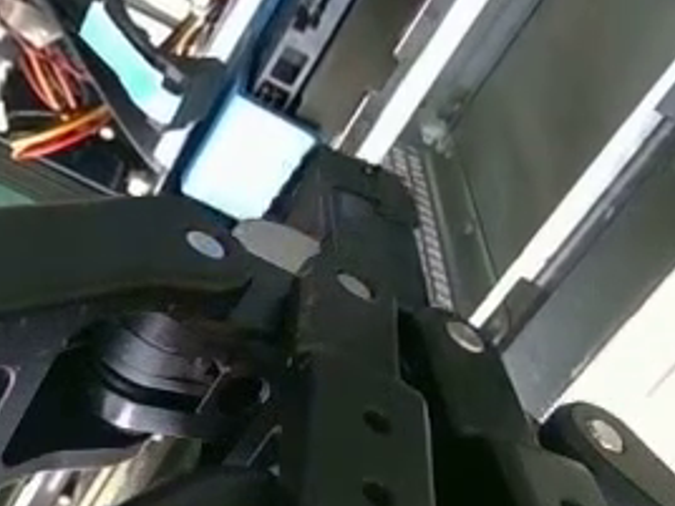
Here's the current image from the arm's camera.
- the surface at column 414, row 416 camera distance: 0.095 meters
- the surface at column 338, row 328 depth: 0.115 meters
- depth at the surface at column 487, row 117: 0.348 meters
